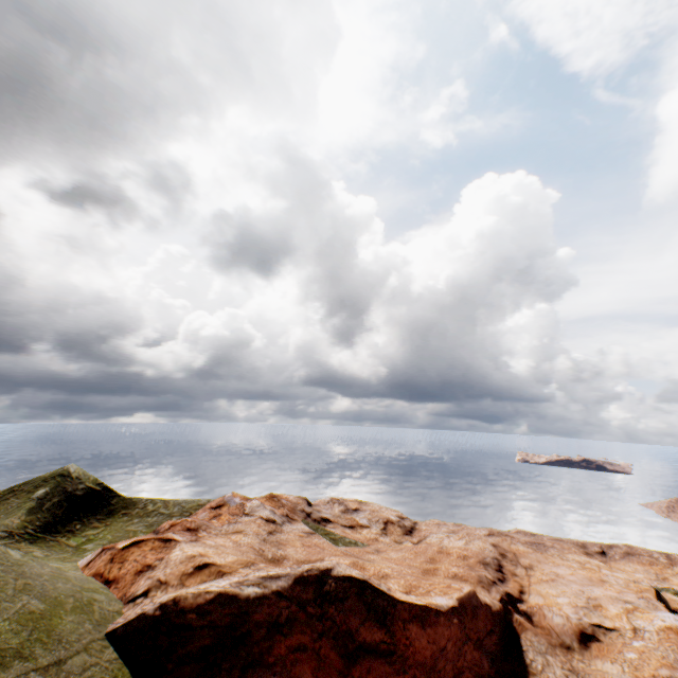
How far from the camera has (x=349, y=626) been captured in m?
16.2

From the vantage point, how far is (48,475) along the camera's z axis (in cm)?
2989

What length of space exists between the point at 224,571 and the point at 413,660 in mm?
10038

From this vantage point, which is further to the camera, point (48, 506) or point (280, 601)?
point (48, 506)

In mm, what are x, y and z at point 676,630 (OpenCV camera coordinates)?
(24432, 21133, 24547)

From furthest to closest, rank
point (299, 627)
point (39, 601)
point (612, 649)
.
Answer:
point (612, 649), point (299, 627), point (39, 601)

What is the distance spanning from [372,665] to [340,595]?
316 cm

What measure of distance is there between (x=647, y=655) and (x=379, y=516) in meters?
24.1

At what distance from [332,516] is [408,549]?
28.8 ft

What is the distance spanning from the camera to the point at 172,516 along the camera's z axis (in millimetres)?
29109

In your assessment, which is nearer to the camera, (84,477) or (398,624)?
(398,624)

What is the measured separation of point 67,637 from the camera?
38.9ft

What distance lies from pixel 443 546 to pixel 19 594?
3156cm

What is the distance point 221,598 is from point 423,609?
10.2 meters

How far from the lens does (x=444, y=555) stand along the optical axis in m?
31.0

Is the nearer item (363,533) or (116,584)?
(116,584)

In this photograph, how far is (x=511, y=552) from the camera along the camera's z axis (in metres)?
36.2

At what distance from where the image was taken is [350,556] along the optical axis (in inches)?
1024

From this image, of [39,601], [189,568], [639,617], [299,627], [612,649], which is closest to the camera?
[39,601]

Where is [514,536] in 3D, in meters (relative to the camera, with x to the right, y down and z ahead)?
(21.27, 23.97, 41.12)

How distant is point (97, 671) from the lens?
454 inches

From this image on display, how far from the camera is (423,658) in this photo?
16.5m

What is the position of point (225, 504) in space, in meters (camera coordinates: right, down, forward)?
(-9.46, 13.78, 28.17)
